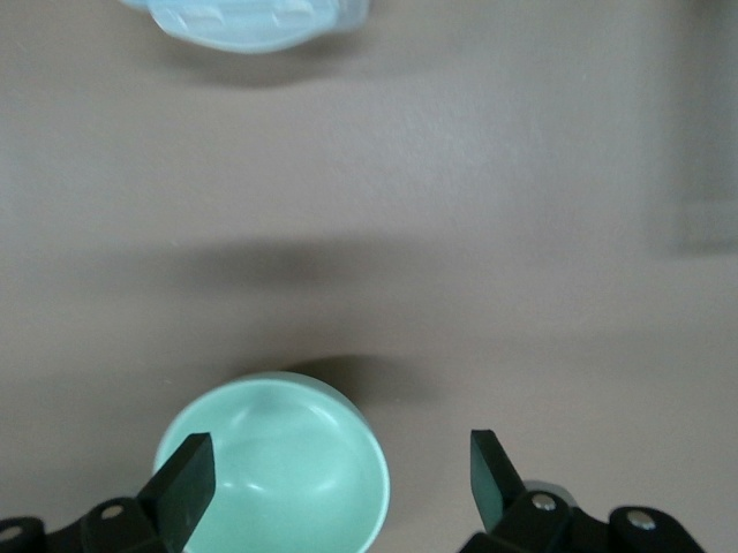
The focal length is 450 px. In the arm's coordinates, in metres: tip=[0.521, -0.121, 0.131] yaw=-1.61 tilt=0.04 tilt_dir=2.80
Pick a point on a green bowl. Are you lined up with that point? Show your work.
Green bowl: pixel (277, 478)
Going straight down, the gripper lands at: (355, 341)
Offset right in the picture ~ -0.054 m
Offset up in the picture ~ -0.092 m
Picture right, in the arm's axes = (cos(yaw), sin(yaw)) = (cos(-1.61), sin(-1.61)) = (-0.039, -0.999)
Picture up, in the arm's axes = (-sin(yaw), cos(yaw)) = (0.999, -0.039)
Move = offset right * picture right + offset up * picture up = -0.054 * (-0.039, -0.999) + (-0.092) * (0.999, -0.039) = (-0.090, 0.058) m
Target = tip + move = (0.521, -0.121) + (-0.090, 0.058) = (0.431, -0.063) m
Distance to move = sqrt((-0.090)**2 + 0.058**2) = 0.107 m
Lined up (within 0.02 m)? 0.107 >= 0.02, so no
